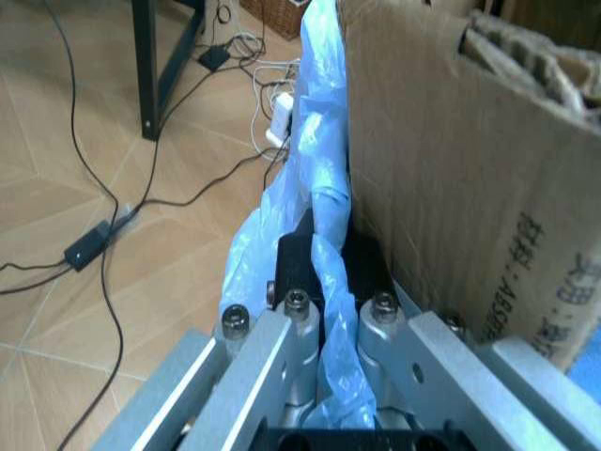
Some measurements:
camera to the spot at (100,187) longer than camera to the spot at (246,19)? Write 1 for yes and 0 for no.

0

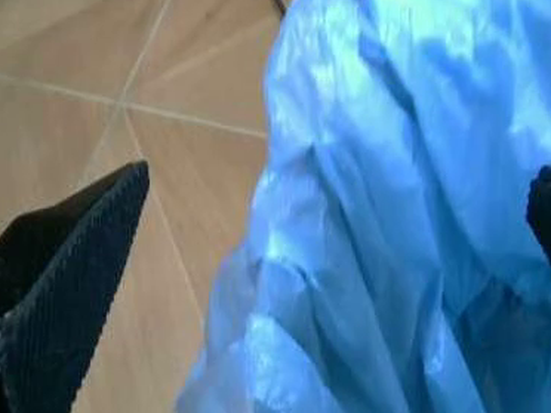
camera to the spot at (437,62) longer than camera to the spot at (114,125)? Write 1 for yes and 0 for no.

0

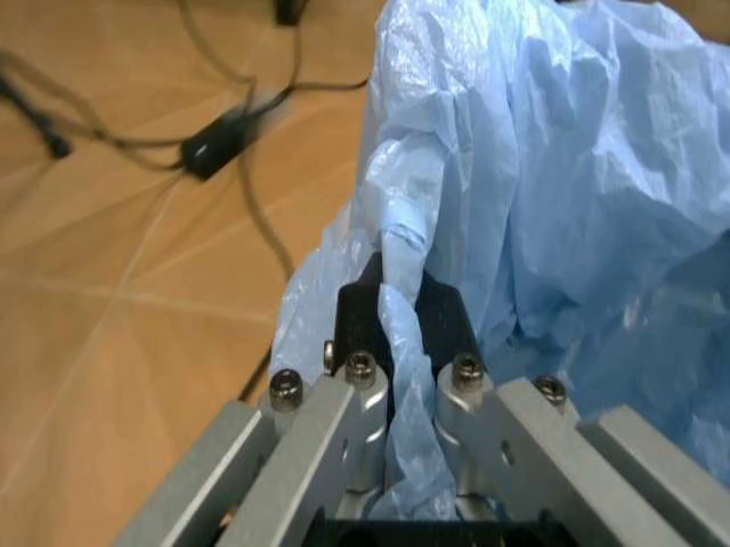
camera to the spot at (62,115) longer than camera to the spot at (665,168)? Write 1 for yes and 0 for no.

1

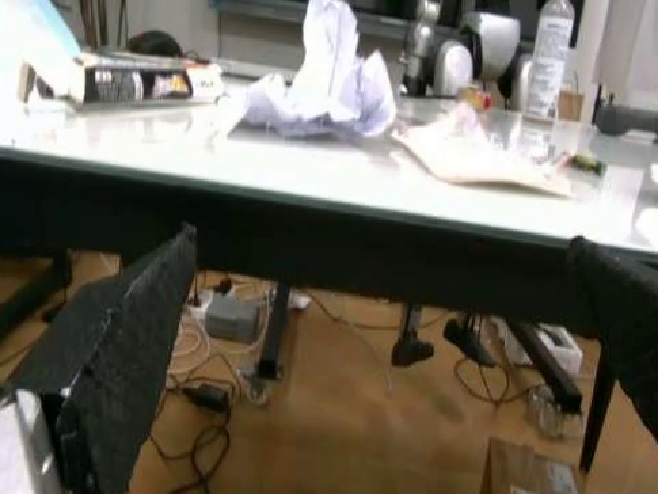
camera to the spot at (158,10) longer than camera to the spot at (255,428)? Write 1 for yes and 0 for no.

1

